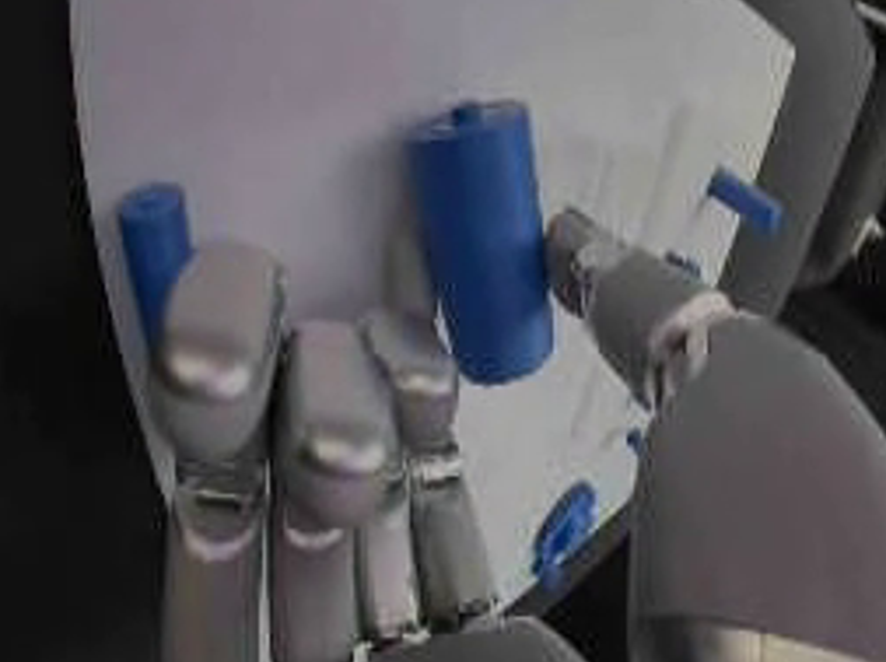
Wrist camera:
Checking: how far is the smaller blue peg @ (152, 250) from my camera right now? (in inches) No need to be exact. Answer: 3
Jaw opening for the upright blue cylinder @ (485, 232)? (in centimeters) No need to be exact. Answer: 3
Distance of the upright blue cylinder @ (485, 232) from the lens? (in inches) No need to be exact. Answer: 5
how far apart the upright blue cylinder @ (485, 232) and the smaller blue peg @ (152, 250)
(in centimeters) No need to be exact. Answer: 8
